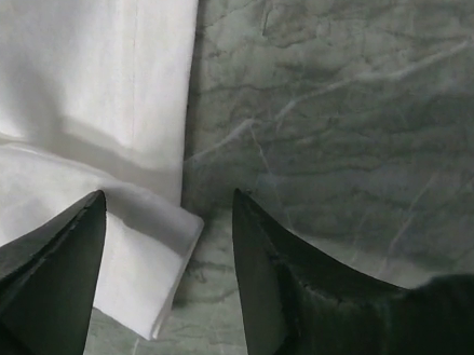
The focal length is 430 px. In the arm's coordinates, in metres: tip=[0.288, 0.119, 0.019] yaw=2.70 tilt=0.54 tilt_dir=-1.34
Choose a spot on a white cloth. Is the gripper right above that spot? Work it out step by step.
White cloth: pixel (12, 28)
Spot straight below the gripper: (174, 193)
Offset right in the image ≈ -0.055 m
Offset up in the image ≈ 0.056 m
Image right, in the arm's axes = (cos(yaw), sin(yaw)) = (cos(2.70), sin(2.70)) = (-0.904, 0.427)
Image up, in the arm's axes = (-sin(yaw), cos(yaw)) = (-0.427, -0.904)
Move = offset right × image right + offset up × image up = -0.055 × (-0.904, 0.427) + 0.056 × (-0.427, -0.904) = (0.026, -0.074) m
Target = tip + move = (0.288, 0.119) + (0.026, -0.074) = (0.314, 0.045) m
Length of the move = √(0.026² + (-0.074)²) = 0.078 m
Lined up (within 0.02 m)? 0.078 ≥ 0.02, so no
